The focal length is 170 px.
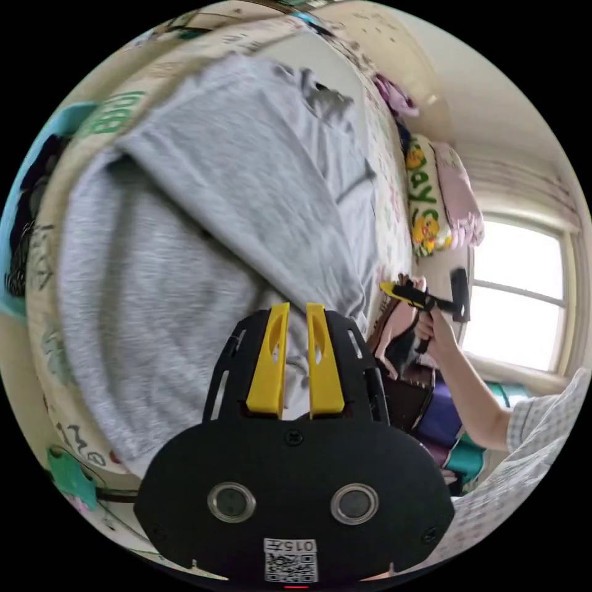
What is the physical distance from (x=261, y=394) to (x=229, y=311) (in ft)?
0.492

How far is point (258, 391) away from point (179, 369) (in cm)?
14.6

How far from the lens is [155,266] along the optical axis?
128 mm

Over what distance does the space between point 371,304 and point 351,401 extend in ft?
1.896

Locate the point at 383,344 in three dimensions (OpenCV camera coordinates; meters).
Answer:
(0.330, 0.162, 0.617)

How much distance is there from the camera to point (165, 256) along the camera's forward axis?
0.439 ft

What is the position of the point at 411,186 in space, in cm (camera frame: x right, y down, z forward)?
(85.4, -88.0, 97.1)

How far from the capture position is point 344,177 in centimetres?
33.6

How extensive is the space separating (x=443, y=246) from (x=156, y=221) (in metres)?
1.703

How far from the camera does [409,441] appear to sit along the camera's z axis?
0.041 metres

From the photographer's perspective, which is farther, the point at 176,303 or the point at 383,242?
the point at 383,242

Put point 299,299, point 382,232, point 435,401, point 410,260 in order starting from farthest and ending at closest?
point 410,260, point 435,401, point 382,232, point 299,299

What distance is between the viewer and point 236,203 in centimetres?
17.6

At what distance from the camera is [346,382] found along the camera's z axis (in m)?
0.070

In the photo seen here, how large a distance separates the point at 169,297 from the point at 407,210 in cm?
143.4

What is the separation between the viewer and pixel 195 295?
16.3 cm

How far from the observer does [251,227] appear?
0.642 feet

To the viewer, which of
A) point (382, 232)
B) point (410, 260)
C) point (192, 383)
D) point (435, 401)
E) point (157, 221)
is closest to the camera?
point (157, 221)

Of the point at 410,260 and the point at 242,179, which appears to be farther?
the point at 410,260

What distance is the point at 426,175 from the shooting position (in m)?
0.845

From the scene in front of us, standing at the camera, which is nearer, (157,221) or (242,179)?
(157,221)

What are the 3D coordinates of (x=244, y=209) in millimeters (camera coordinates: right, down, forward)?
(-65, -112, 186)
